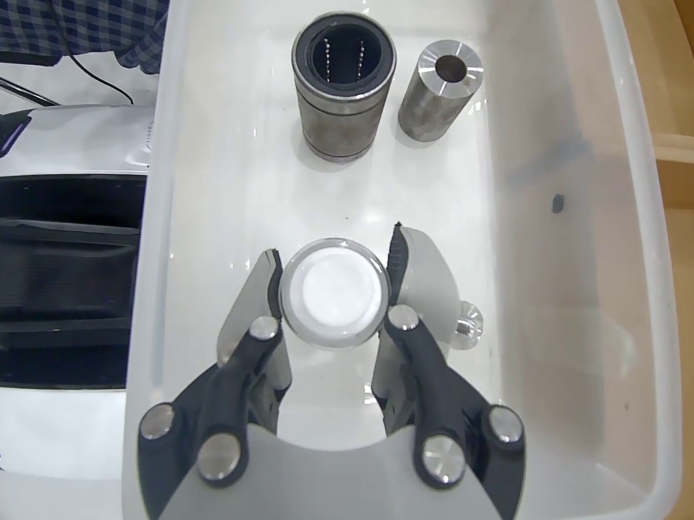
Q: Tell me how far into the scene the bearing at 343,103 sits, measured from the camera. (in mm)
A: 143 millimeters
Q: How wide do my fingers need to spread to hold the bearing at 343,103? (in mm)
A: 46 millimeters
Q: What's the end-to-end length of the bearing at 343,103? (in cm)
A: 8.0 centimeters
